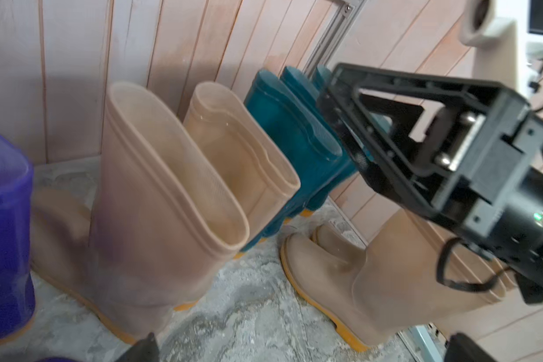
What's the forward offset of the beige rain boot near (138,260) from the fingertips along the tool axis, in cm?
14.5 cm
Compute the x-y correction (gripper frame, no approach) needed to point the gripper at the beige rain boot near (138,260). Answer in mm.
148 mm to the left, 94 mm down
